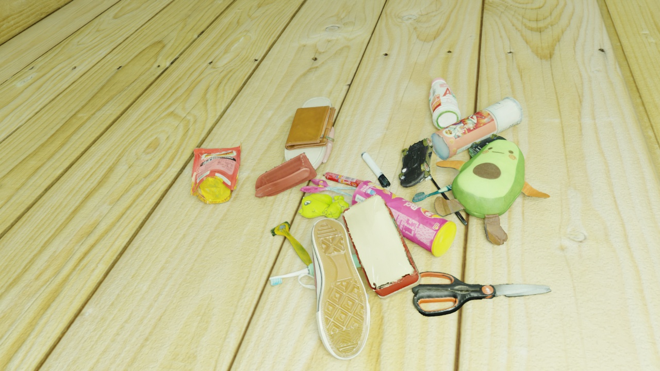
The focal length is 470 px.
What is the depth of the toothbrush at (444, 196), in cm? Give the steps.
Edge pixels: (428, 175), (467, 225)
Real size parallel to the image plane ≈ 13.2 cm
Apparent size = sqrt((467 - 428)^2 + (225 - 175)^2) = 63 px
Distance from the camera = focal length * real size / apparent size = 470 * 13.2 / 63 = 98.5 cm
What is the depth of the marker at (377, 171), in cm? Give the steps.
Edge pixels: (363, 152), (388, 187)
Real size parallel to the image plane ≈ 9.9 cm
Apparent size = sqrt((388 - 363)^2 + (187 - 152)^2) = 43 px
Distance from the camera = focal length * real size / apparent size = 470 * 9.9 / 43 = 108.2 cm
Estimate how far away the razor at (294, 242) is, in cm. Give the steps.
Edge pixels: (280, 223), (308, 266)
Real size parallel to the image plane ≈ 10.2 cm
Apparent size = sqrt((308 - 280)^2 + (266 - 223)^2) = 51 px
Distance from the camera = focal length * real size / apparent size = 470 * 10.2 / 51 = 94.0 cm
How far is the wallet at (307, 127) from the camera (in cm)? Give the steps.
Edge pixels: (285, 148), (334, 108)
Real size parallel to the image plane ≈ 15.4 cm
Apparent size = sqrt((334 - 285)^2 + (148 - 108)^2) = 63 px
Distance from the camera = focal length * real size / apparent size = 470 * 15.4 / 63 = 114.9 cm
